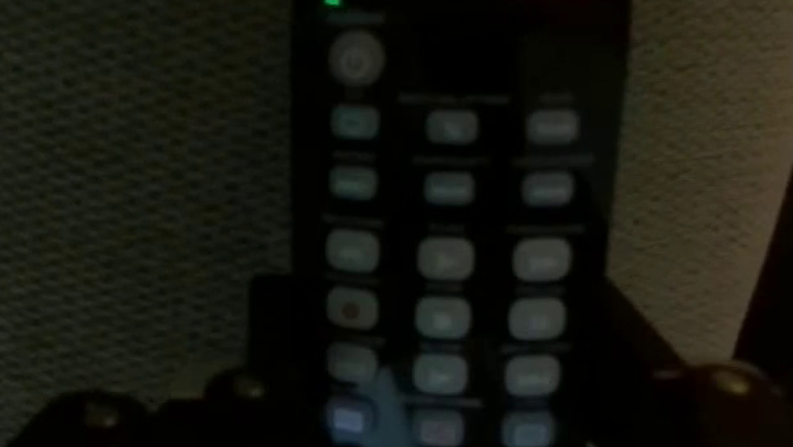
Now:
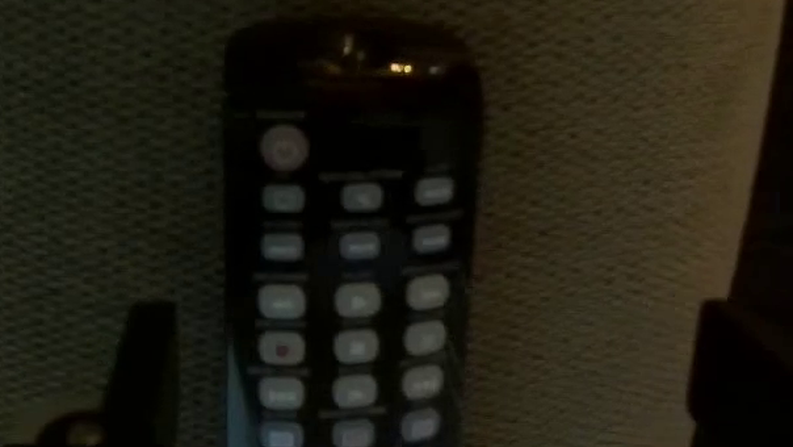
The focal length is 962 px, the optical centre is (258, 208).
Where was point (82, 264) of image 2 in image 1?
[202, 203]
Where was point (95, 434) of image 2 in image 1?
on the gripper
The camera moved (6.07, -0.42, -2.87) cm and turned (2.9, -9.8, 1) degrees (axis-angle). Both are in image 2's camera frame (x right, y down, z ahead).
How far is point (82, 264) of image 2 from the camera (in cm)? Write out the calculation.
Same point in image 1: (202, 203)
Lens distortion: small
Corrected for the turn = (202, 203) rotated by (-2.9, 9.8, -1) degrees = (367, 251)
Parallax in x = 367 − 82 = 285 px
Pixels from centre = 367 − 258 = 109 px
Depth = (focal length × move right − pixels from centre × move ahead) ÷ parallax = (962 × 6.07 − 109 × (-2.87)) ÷ 285 = (5839.34 − (-312.83)) ÷ 285 = 6152.17 ÷ 285 = 21.6 cm
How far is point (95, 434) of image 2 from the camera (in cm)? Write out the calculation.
Same point in image 1: it moves with the camera, so can't triangulate
Estimated depth ≈ 11.5 cm
